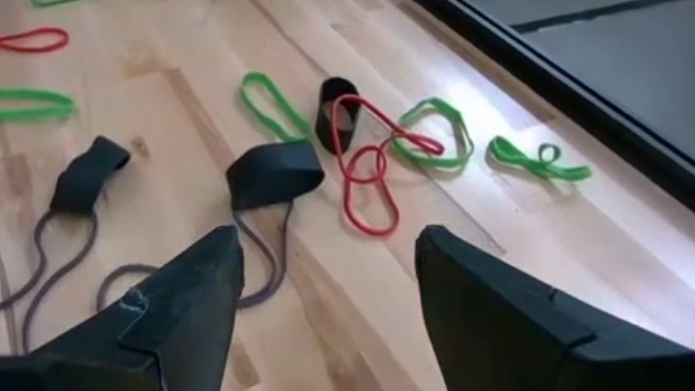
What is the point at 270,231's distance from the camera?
0.842 feet

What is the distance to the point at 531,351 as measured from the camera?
0.071 meters

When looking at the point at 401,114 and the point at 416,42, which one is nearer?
the point at 401,114

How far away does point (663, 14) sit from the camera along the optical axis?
7.973 feet

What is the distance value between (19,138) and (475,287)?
0.926 feet

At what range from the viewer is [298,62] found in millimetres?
359

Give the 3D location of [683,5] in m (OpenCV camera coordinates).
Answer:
(1.594, -0.912, 2.539)

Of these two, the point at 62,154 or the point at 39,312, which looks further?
the point at 62,154

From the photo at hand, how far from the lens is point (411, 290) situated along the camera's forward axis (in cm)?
24.8

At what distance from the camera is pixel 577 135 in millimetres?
352

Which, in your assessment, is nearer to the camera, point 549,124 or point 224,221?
point 224,221

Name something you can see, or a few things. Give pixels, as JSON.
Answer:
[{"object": "wide black band", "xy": [273, 171]}]

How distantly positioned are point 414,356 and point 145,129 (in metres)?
0.196

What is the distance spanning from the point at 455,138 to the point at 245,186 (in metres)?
0.148

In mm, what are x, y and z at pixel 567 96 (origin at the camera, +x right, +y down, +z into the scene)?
(150, -69, 363)

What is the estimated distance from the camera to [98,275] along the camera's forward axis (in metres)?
0.223

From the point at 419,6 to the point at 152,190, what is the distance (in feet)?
0.974

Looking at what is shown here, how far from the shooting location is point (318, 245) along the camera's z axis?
0.257 meters
